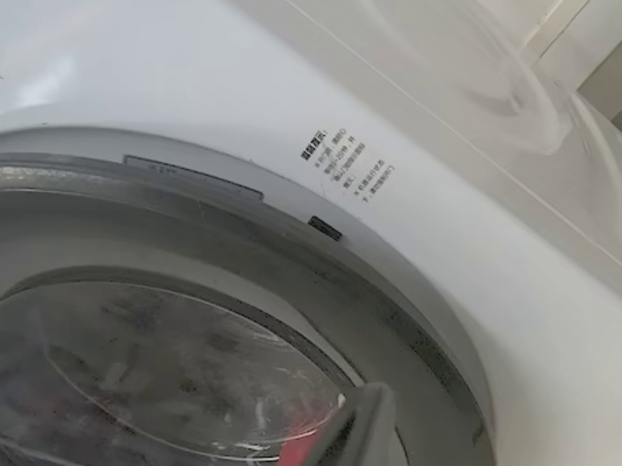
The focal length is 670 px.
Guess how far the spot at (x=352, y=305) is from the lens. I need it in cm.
39.7

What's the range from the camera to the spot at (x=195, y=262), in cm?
41.6

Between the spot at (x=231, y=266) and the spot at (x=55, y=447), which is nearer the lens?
spot at (x=231, y=266)

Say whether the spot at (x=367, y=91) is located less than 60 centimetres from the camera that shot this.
yes

